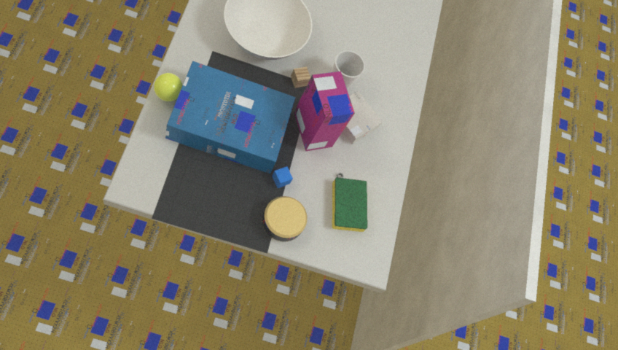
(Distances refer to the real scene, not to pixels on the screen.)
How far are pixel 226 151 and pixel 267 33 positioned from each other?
12.83 inches

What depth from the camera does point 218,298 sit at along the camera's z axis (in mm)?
1932

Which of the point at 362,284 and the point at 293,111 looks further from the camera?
the point at 293,111

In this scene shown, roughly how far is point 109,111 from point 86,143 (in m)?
0.137

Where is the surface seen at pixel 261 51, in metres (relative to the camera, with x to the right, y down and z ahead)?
(-0.105, -0.272, 1.380)

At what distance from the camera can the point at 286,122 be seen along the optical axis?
4.141 ft

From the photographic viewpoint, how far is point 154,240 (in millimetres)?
1951

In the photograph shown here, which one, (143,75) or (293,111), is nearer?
(293,111)

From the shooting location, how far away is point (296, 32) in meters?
1.400

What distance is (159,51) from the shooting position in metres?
2.208

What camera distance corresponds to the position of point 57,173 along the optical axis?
76.99 inches

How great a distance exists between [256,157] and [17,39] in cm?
129.6

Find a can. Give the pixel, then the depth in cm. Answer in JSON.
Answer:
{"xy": [284, 219], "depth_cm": 121.2}

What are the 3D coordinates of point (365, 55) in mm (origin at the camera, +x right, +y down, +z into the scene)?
(131, -278, 1453)

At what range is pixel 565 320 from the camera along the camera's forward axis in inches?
86.72

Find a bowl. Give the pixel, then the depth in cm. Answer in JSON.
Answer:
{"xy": [268, 26], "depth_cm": 141.1}

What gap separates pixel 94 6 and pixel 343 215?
1.432 metres

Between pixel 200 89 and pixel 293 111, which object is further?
pixel 293 111

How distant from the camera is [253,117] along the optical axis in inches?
49.12
